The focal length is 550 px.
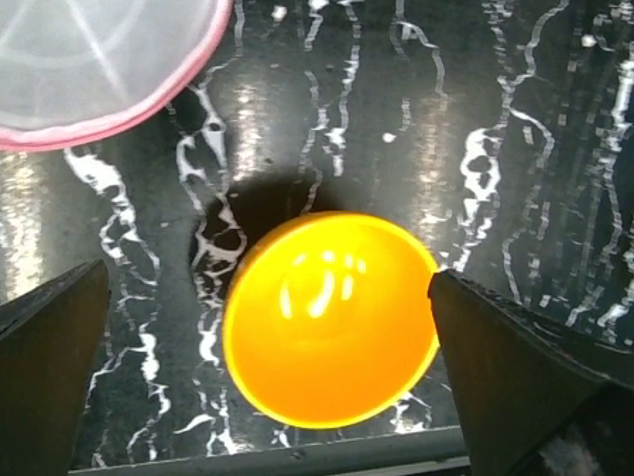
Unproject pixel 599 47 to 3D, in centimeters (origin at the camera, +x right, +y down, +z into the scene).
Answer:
(16.8, -11.4, 33.2)

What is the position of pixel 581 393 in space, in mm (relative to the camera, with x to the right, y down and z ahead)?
(37, 22, 81)

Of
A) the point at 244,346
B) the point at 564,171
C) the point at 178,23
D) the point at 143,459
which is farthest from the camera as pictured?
the point at 564,171

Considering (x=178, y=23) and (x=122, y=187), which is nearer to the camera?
(x=178, y=23)

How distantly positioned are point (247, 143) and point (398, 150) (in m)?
0.087

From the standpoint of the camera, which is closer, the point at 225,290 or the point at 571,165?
the point at 225,290

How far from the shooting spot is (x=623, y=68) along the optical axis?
0.341 m

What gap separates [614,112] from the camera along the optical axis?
1.146ft

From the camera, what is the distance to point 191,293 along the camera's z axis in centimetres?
30.1

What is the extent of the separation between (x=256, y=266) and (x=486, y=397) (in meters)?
0.143

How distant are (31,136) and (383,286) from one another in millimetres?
189

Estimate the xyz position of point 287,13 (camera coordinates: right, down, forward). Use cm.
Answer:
(-1.5, -11.3, 27.1)

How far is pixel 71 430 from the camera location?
12.0 cm

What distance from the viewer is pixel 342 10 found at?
0.915 ft

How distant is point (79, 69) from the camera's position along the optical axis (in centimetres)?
23.9

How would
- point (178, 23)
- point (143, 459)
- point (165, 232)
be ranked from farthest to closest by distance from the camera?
point (143, 459), point (165, 232), point (178, 23)

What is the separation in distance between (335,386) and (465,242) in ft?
0.399

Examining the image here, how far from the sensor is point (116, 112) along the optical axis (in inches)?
9.26

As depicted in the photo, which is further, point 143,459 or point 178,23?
point 143,459

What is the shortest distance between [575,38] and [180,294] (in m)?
0.272

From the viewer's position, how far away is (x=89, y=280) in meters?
0.128

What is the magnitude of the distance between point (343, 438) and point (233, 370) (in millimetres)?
138

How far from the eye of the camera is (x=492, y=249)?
0.353 meters
